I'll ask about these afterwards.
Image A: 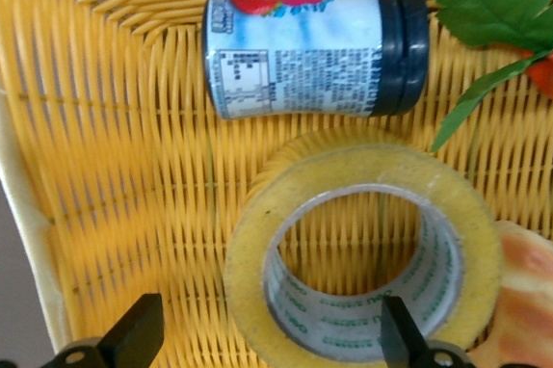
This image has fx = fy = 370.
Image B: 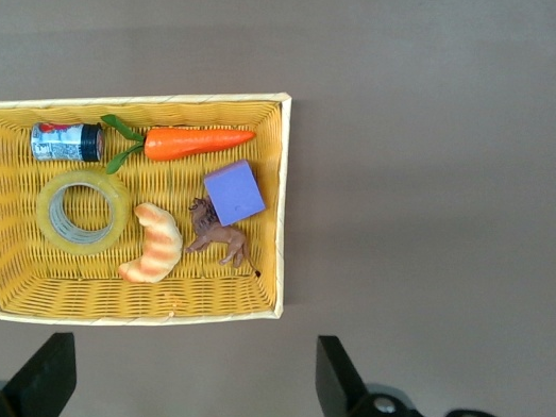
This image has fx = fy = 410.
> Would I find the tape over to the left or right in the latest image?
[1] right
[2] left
2
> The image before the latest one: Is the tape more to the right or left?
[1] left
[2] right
2
